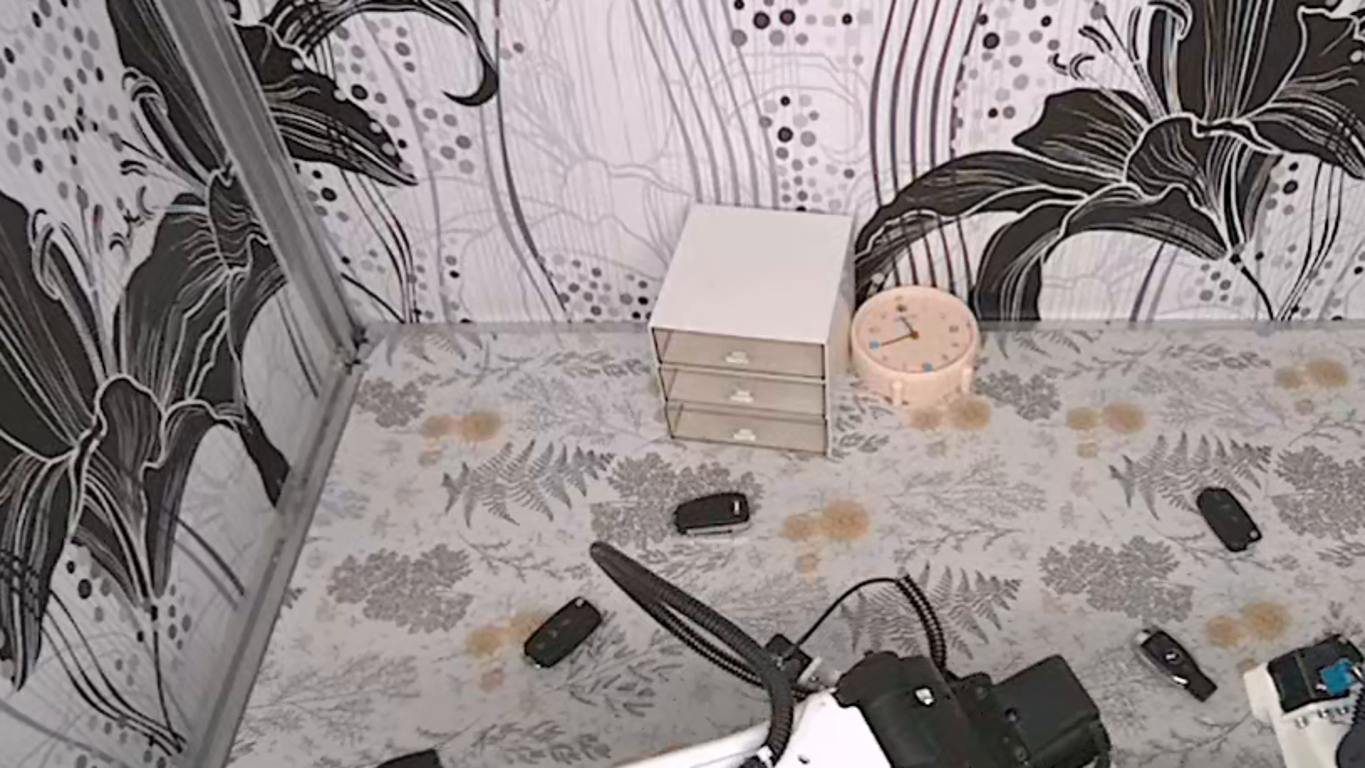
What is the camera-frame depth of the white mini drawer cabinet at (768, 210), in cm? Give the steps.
Actual size ≈ 15.3 cm
Opposite edges: (686, 203), (849, 217)
Size in the image = √((849 − 686)² + (217 − 203)²) = 164 px
Focal length ≈ 1230 px
Distance = focal length × actual size / size in the image = 1230 × 15.3 / 164 = 114.8 cm
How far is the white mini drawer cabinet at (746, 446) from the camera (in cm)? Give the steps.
Actual size ≈ 15.9 cm
Opposite edges: (664, 433), (829, 460)
Size in the image = √((829 − 664)² + (460 − 433)²) = 167 px
Distance = focal length × actual size / size in the image = 1230 × 15.9 / 167 = 117.1 cm
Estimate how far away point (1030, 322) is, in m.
1.264
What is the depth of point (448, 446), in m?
1.151
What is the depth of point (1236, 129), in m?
1.106
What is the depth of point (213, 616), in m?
1.050
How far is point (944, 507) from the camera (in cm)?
110.3
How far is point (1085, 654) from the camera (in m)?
1.002
